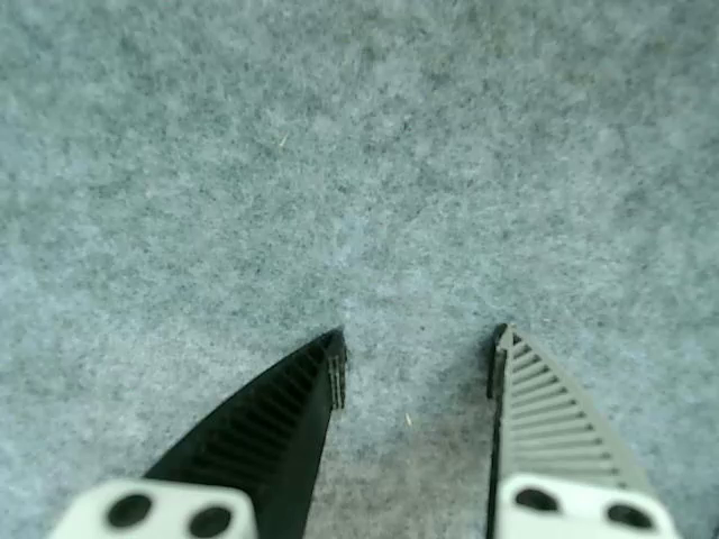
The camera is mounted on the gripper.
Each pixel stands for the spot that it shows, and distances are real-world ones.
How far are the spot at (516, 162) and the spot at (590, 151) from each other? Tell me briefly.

I'd say 1.9 centimeters.

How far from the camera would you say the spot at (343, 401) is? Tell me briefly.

Somewhere near 14.7 centimeters.

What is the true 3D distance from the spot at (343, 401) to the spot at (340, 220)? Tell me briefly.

Around 5.2 centimeters.

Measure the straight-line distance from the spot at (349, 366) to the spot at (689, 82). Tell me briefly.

~11.7 centimeters

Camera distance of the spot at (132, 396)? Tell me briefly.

I'd estimate 15.2 centimeters.

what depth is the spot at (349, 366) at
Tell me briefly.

15.0 centimeters or so.

